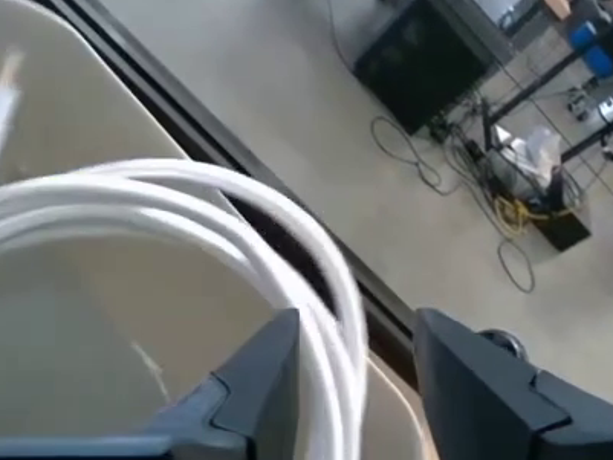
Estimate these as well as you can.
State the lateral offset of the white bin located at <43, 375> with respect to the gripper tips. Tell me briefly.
Maybe 10.7 cm to the left.
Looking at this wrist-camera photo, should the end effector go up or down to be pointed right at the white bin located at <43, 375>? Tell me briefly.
Down, toward the white bin located at <43, 375>.
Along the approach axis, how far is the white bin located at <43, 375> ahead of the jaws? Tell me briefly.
Close to 4.8 cm.
